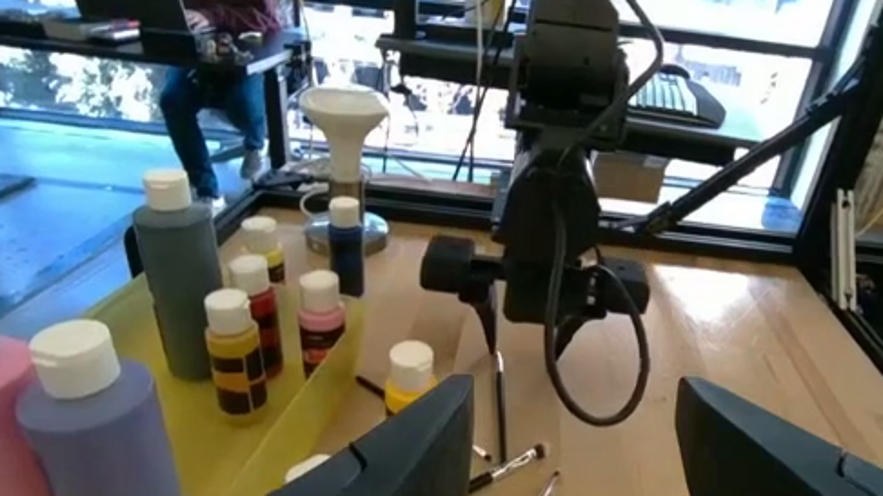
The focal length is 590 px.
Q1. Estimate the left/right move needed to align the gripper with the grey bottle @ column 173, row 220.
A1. Left by 10 inches

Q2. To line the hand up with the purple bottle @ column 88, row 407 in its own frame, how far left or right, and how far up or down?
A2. Left by 7 inches, down by 3 inches

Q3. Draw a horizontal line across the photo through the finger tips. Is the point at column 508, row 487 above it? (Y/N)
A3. N

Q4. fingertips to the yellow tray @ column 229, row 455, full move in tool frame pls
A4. Left by 8 inches, down by 7 inches, forward by 10 inches

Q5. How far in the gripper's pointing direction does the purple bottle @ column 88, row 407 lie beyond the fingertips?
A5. 5 inches

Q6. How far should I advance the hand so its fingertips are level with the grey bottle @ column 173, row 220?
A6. 12 inches

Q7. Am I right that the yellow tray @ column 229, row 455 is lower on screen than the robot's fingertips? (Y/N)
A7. Y

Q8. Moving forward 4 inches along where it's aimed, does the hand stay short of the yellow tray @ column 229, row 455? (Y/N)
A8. Y

